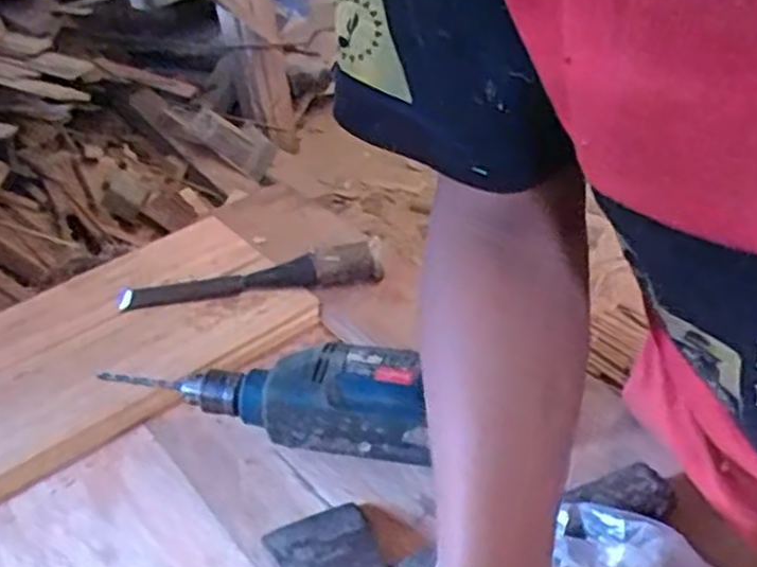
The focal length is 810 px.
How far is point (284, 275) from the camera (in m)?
0.719
